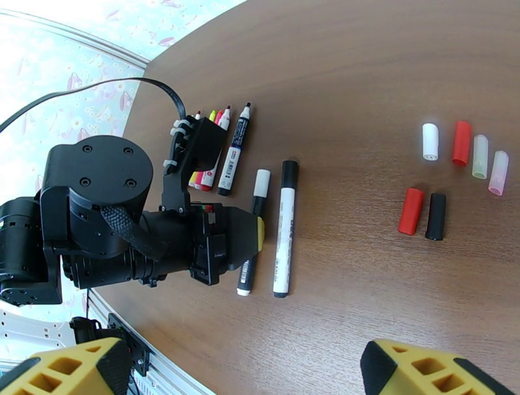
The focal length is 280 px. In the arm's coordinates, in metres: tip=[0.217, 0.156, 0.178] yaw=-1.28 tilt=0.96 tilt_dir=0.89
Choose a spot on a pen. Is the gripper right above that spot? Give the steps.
Pen: at (233, 152)
Spot straight below the gripper: (375, 309)
Offset right in the picture ≈ -0.155 m
Offset up in the picture ≈ 0.195 m
Picture right, in the arm's axes = (cos(yaw), sin(yaw)) = (cos(-1.28), sin(-1.28)) = (0.287, -0.958)
Picture up, in the arm's axes = (-sin(yaw), cos(yaw)) = (0.958, 0.287)
Move = offset right * picture right + offset up * picture up = -0.155 * (0.287, -0.958) + 0.195 * (0.958, 0.287) = (0.142, 0.204) m
Goal = tip + move = (0.217, 0.156) + (0.142, 0.204) = (0.359, 0.360) m
Length of the move = sqrt(0.142^2 + 0.204^2) = 0.249 m
Lined up (within 0.02 m)? 0.249 >= 0.02, so no
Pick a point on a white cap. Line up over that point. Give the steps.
White cap: at (430, 130)
Spot straight below the gripper: (375, 309)
Offset right in the picture ≈ 0.078 m
Offset up in the picture ≈ 0.147 m
Picture right, in the arm's axes = (cos(yaw), sin(yaw)) = (cos(-1.28), sin(-1.28)) = (0.287, -0.958)
Picture up, in the arm's axes = (-sin(yaw), cos(yaw)) = (0.958, 0.287)
Move = offset right * picture right + offset up * picture up = 0.078 * (0.287, -0.958) + 0.147 * (0.958, 0.287) = (0.163, -0.033) m
Goal = tip + move = (0.217, 0.156) + (0.163, -0.033) = (0.380, 0.123) m
Length of the move = sqrt(0.163^2 + (-0.033)^2) = 0.166 m
Lined up before the move (within 0.02 m)? 0.166 >= 0.02, so no
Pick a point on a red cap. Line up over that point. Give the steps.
Red cap: at (463, 129)
Spot straight below the gripper: (375, 309)
Offset right in the picture ≈ 0.112 m
Offset up in the picture ≈ 0.141 m
Picture right, in the arm's axes = (cos(yaw), sin(yaw)) = (cos(-1.28), sin(-1.28)) = (0.287, -0.958)
Picture up, in the arm's axes = (-sin(yaw), cos(yaw)) = (0.958, 0.287)
Move = offset right * picture right + offset up * picture up = 0.112 * (0.287, -0.958) + 0.141 * (0.958, 0.287) = (0.167, -0.067) m
Goal = tip + move = (0.217, 0.156) + (0.167, -0.067) = (0.384, 0.089) m
Length of the move = sqrt(0.167^2 + (-0.067)^2) = 0.180 m
Lined up before the move (within 0.02 m)? 0.180 >= 0.02, so no
